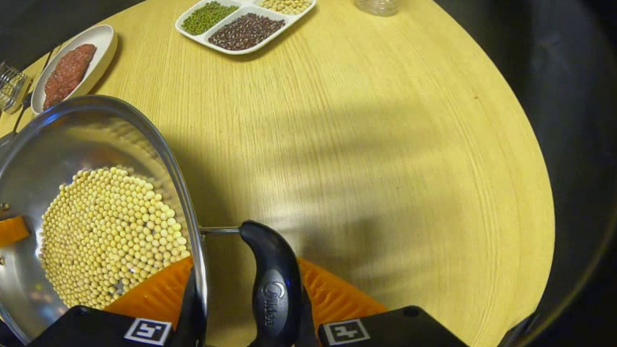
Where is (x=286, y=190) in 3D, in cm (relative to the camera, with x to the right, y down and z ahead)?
(-1.7, 1.5, 19.4)

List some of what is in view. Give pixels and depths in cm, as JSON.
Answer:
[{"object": "pale wooden table", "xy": [371, 122], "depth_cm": 20.9}]

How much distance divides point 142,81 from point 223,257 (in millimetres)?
254

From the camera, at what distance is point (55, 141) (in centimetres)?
13.9

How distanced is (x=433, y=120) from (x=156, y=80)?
0.303m

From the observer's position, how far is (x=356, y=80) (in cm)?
22.3

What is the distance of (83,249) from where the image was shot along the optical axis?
149 mm

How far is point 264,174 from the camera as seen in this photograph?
199mm

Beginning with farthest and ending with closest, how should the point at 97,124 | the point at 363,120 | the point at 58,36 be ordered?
the point at 58,36 > the point at 363,120 > the point at 97,124

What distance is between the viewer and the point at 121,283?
0.469ft

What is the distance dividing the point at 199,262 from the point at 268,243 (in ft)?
0.106

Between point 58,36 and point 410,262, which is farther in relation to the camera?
point 58,36

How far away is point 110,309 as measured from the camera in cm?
6.4

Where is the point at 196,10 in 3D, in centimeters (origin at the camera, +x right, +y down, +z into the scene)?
(-14.1, -25.8, 25.9)

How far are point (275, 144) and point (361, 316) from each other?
0.525 ft

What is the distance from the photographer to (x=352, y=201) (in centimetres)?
18.9

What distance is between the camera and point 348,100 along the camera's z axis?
217mm
